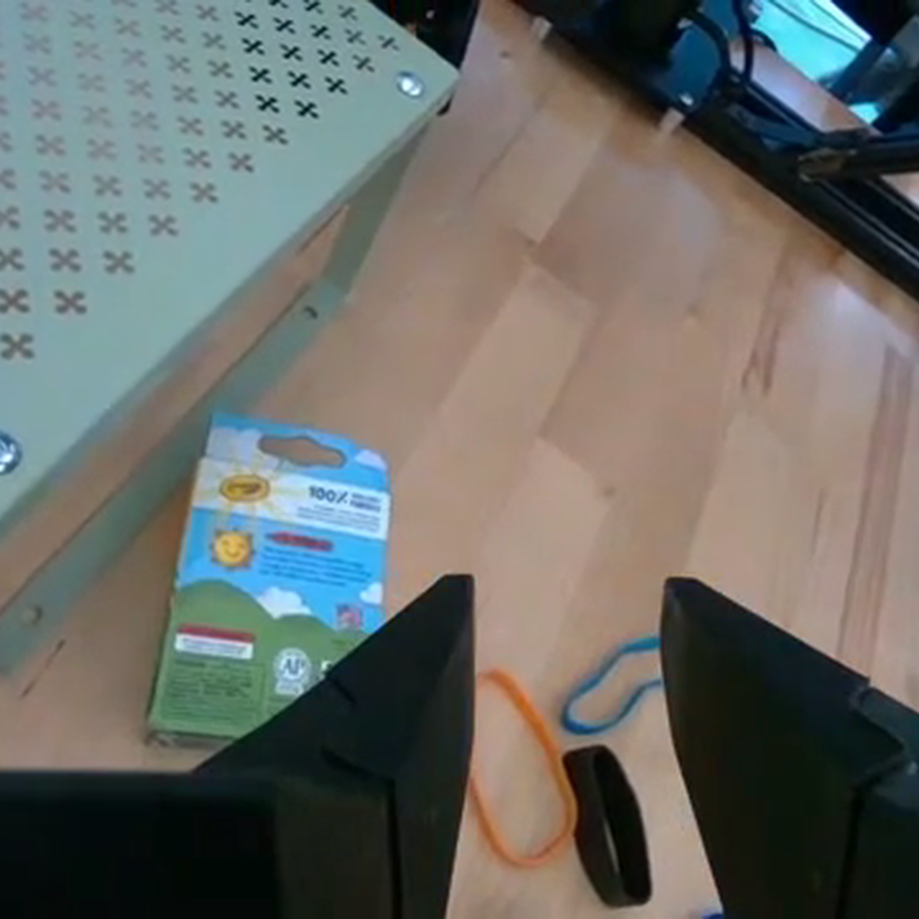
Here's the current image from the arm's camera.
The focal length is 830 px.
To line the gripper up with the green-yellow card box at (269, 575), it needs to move 9 cm to the left.
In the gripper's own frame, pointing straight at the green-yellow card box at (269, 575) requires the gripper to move down.
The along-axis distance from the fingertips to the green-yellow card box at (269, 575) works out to 16 cm.
